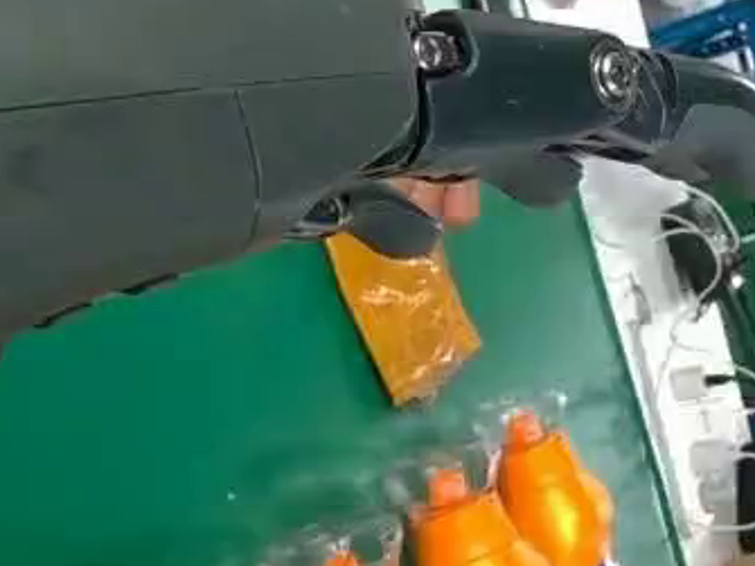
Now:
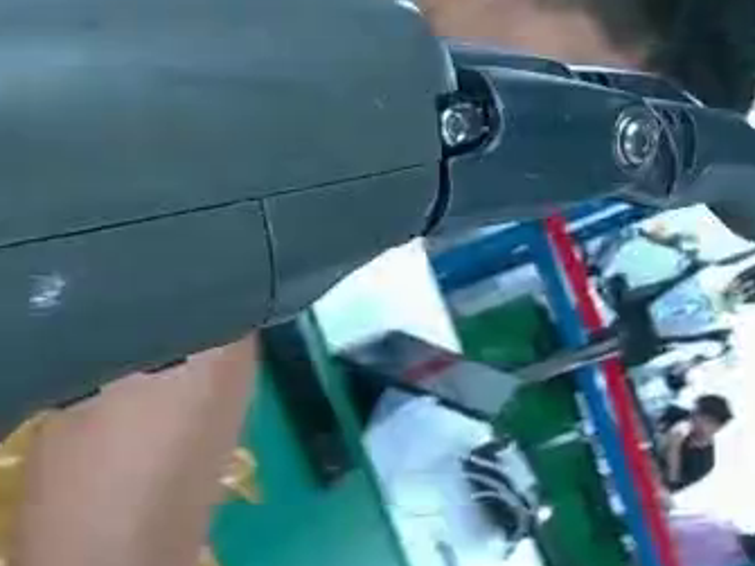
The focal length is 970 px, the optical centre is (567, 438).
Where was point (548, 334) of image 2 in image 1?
hidden
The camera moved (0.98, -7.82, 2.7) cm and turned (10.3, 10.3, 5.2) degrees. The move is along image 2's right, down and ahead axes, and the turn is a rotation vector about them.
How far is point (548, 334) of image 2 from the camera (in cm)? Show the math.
Match in image 1: hidden, so can't triangulate
Depth ≈ 239.3 cm
